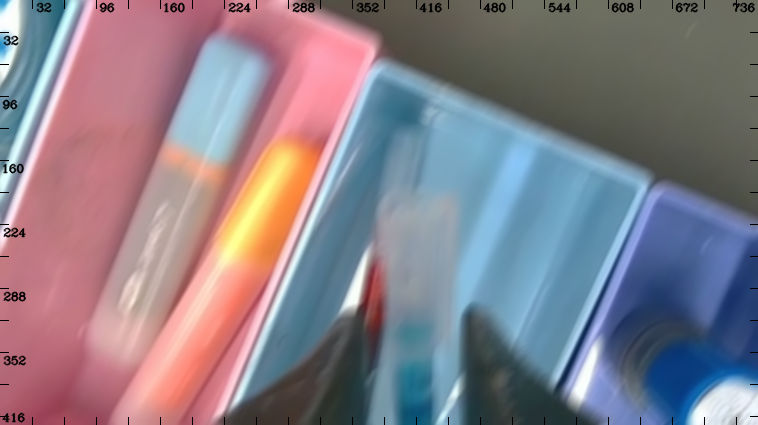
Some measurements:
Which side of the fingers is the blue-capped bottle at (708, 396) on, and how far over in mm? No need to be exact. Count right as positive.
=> 73
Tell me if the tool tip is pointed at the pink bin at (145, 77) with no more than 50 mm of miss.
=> no
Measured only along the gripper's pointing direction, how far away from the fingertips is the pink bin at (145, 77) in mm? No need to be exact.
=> 92
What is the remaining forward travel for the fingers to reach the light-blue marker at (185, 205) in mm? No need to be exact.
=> 76
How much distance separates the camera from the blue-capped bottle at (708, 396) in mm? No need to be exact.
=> 180
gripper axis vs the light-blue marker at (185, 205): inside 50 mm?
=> no
